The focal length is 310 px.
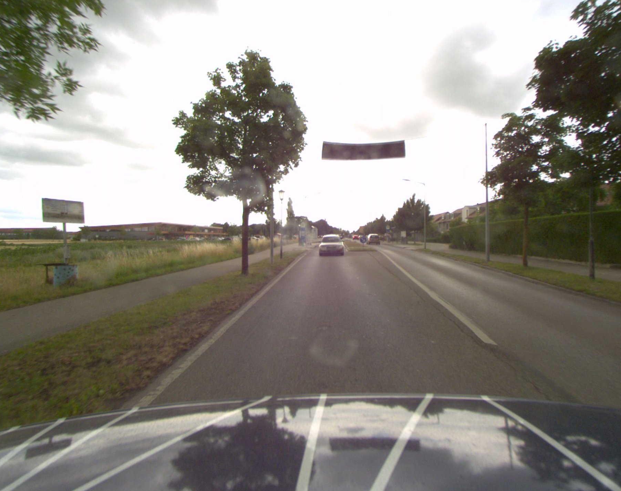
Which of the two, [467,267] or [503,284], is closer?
[503,284]

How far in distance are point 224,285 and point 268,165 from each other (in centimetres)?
422

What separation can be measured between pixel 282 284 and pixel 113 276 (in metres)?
6.23

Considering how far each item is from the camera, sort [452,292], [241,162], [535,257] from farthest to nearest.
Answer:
[535,257]
[241,162]
[452,292]

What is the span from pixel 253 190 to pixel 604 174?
9831 millimetres

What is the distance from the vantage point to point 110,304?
844cm

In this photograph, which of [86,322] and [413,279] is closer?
[86,322]

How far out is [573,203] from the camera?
88.2ft

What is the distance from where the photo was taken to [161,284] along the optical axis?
37.9ft

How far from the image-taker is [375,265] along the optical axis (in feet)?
51.0

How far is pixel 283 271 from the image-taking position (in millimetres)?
13946

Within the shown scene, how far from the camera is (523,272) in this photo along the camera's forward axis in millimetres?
11563

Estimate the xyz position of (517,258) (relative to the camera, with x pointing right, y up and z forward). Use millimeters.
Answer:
(11851, -749, 17455)

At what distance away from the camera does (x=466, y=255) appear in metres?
20.6

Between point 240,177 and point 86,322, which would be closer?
point 86,322

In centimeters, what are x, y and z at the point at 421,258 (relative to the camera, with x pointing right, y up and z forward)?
(700, -83, 1959)

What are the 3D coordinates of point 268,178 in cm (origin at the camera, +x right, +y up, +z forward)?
(-144, 233, 1089)

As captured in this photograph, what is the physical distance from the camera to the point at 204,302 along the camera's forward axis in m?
7.86

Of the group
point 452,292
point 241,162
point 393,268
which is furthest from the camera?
point 393,268

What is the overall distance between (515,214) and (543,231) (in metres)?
14.9

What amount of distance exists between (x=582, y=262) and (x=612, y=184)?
8067 mm

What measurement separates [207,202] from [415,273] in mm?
8265

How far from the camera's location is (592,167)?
684cm
